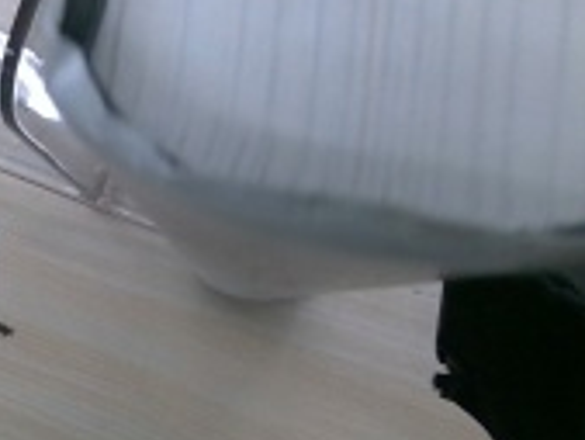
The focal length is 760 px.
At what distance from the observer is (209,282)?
0.25 metres

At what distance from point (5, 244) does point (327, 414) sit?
0.407 ft

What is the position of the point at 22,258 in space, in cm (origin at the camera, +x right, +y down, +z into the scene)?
(-9.5, 1.4, 25.3)

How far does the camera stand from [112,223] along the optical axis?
10.09 inches

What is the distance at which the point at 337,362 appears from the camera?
0.841 feet

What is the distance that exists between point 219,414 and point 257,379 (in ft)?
0.06

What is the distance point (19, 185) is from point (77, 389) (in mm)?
75

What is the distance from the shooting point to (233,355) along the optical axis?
10.02 inches

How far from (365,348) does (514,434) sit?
0.534 ft

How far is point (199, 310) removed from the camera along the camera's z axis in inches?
10.05

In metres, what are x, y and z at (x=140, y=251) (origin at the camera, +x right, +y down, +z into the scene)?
(-0.053, 0.011, 0.256)

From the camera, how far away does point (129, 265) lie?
25.5cm

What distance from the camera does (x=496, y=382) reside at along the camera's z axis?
0.10m

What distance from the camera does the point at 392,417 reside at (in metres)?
0.26

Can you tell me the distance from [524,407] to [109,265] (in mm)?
184

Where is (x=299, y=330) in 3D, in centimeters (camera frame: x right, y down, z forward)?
(0.1, 3.7, 25.7)

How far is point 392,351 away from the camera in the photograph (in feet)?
0.85
